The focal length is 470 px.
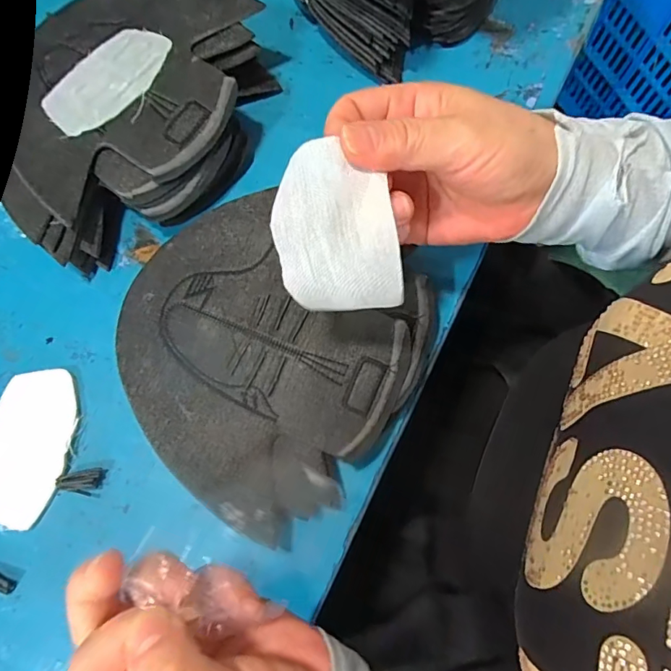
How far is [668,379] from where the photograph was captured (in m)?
0.17

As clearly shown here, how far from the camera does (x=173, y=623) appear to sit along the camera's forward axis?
16.9cm

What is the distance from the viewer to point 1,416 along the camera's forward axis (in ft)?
0.99

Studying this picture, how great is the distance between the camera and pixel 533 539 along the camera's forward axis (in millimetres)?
194

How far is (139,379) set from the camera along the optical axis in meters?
0.28

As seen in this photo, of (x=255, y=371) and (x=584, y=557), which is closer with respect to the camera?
(x=584, y=557)

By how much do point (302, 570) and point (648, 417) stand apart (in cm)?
20.2

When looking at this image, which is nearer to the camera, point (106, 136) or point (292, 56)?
point (106, 136)

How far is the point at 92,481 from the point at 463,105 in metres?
0.30

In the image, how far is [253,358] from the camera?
27.8 centimetres

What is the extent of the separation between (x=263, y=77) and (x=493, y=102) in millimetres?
225

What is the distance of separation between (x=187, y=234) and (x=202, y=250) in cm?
1.8

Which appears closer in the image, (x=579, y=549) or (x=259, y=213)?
(x=579, y=549)

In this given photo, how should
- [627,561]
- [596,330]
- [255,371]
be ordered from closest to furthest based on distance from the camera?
[627,561], [596,330], [255,371]

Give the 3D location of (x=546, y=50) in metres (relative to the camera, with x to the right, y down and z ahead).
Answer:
(0.172, -0.233, 0.380)

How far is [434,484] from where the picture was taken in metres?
0.39

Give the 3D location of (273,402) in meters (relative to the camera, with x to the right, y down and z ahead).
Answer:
(-0.036, 0.039, 0.272)

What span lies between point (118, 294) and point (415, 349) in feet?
0.70

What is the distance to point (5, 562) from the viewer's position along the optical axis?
284mm

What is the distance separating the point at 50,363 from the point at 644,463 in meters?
0.34

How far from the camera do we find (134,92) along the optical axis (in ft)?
1.05

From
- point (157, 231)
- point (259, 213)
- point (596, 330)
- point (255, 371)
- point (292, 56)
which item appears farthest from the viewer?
point (292, 56)

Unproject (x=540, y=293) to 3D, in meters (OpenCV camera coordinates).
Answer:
(0.189, -0.039, 0.428)
